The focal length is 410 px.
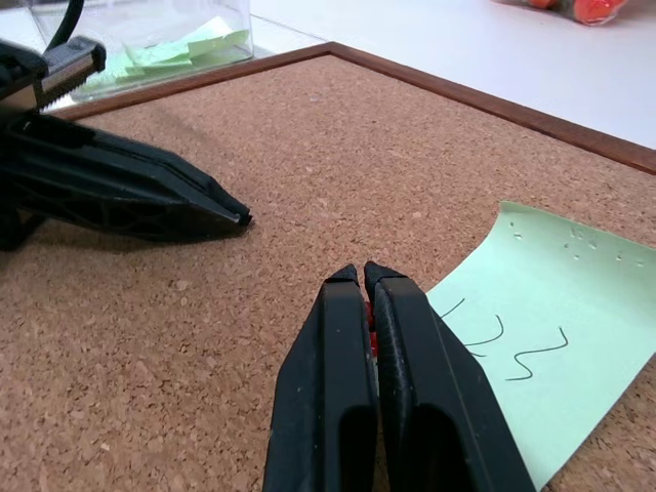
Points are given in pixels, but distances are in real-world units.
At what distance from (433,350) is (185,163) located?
0.10 meters

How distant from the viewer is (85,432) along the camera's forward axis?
9.2 centimetres

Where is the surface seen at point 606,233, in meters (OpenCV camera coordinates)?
(0.096, -0.004, 0.133)

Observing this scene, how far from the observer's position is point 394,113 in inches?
8.48

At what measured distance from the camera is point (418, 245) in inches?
5.35

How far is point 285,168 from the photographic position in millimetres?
176

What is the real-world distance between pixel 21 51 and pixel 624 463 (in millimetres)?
191

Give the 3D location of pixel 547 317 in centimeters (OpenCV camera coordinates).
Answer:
(6.3, 2.0, 11.0)

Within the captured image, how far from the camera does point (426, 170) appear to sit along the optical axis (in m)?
0.17

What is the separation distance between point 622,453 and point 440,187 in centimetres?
10.4

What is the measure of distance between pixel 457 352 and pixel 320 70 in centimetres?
24.7

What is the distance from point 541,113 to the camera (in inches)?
8.13

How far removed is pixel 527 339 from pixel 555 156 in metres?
0.11

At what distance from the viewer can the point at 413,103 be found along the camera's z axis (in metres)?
0.23

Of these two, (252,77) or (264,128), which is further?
(252,77)

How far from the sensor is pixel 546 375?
0.10 meters

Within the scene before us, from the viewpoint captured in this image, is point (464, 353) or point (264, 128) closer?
point (464, 353)

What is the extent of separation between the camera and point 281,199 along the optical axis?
15.8 centimetres

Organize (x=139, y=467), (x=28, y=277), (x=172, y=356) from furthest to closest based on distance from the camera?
(x=28, y=277), (x=172, y=356), (x=139, y=467)

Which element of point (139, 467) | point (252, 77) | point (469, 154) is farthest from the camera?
point (252, 77)

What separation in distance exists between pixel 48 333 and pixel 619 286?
0.539 ft

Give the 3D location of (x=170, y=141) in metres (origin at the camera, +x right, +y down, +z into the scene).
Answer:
(-0.074, -0.051, 0.199)

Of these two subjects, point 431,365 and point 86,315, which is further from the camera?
point 86,315
